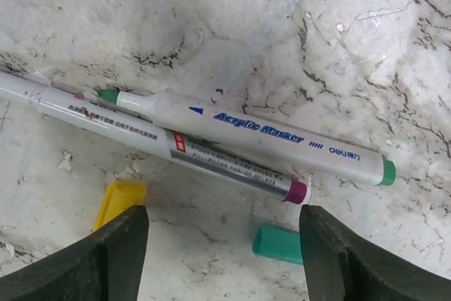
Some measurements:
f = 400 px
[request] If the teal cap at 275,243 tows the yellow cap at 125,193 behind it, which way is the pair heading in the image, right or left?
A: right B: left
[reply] A
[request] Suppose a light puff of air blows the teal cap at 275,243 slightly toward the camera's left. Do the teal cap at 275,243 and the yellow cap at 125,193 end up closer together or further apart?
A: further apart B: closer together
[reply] B
